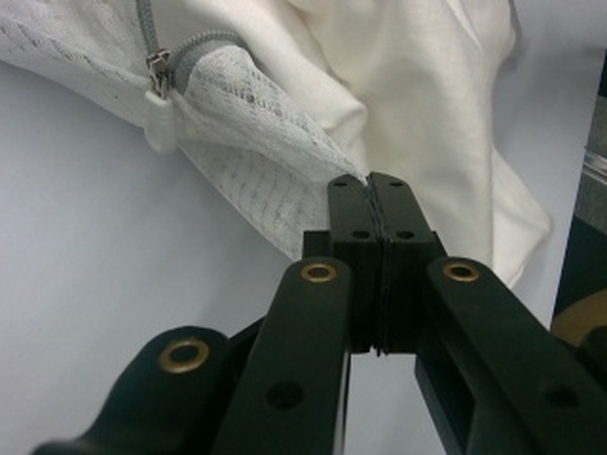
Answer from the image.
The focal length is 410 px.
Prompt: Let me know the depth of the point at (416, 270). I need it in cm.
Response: 8.3cm

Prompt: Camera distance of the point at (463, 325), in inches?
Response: 2.4in

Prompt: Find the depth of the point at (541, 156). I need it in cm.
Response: 21.8cm

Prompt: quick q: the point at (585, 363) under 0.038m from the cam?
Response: No

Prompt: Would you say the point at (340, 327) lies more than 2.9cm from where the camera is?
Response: Yes

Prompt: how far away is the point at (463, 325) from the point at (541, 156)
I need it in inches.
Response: 7.8in

